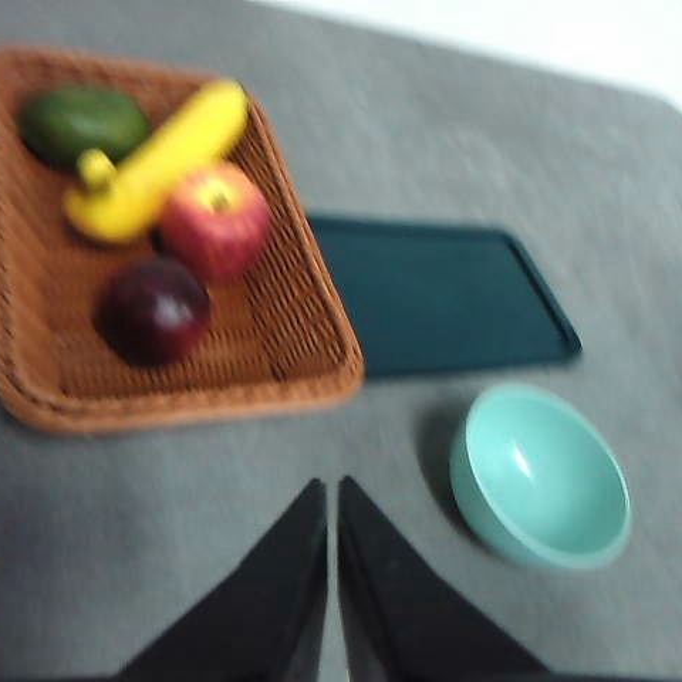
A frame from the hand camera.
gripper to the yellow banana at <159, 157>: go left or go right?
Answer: Easy: left.
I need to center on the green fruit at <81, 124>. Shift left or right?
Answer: For the green fruit at <81, 124>, it's left.
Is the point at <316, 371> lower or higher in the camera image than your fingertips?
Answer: In the camera image, the point at <316, 371> appears higher than the fingertips.
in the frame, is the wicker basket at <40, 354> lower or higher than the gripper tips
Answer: In the frame, the wicker basket at <40, 354> appears higher than the gripper tips.
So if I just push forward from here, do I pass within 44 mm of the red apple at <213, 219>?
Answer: No
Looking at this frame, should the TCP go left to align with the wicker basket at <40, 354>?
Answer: Yes
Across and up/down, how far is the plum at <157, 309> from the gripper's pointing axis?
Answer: Aligning the claw with the plum at <157, 309> in the gripper's own frame takes 0.10 m left and 0.03 m down.
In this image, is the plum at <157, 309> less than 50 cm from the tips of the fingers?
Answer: Yes
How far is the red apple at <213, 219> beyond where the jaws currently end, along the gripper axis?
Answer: 0.29 m in the pointing direction.
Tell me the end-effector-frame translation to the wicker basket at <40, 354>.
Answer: Move the gripper 0.15 m left, 0.05 m down and 0.21 m forward.
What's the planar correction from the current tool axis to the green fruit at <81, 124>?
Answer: In the gripper frame, pointing the fingers straight at the green fruit at <81, 124> calls for a shift of 0.16 m left and 0.06 m up.
